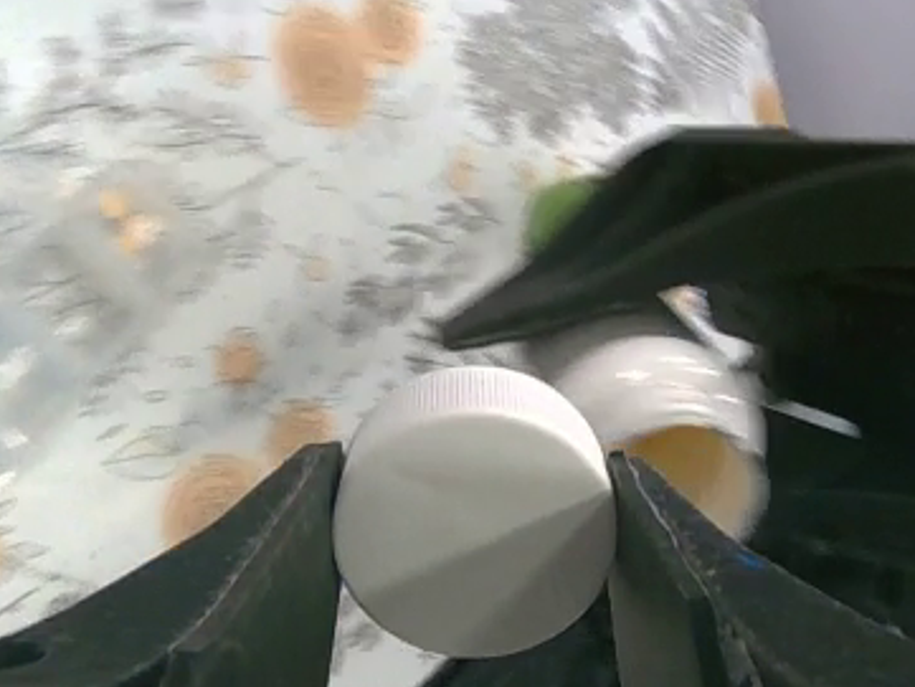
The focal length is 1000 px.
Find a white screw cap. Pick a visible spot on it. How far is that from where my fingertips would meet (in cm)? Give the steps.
Where the fingertips would meet: pixel (475, 477), depth ≈ 14.9 cm
White screw cap: pixel (472, 500), depth ≈ 13.3 cm
Forward = object depth − fingertip depth = 13.3 − 14.9 = -1.6 cm
Right of the fingertips ≈ 0.0 cm
Down from the fingertips ≈ 0.1 cm
Total distance = √(forward² + right² + down²) = √((-1.6)² + 0.0² + 0.1²) = 1.6 cm
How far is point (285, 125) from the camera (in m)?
0.362
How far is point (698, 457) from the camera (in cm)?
19.2
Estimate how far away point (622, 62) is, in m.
0.524
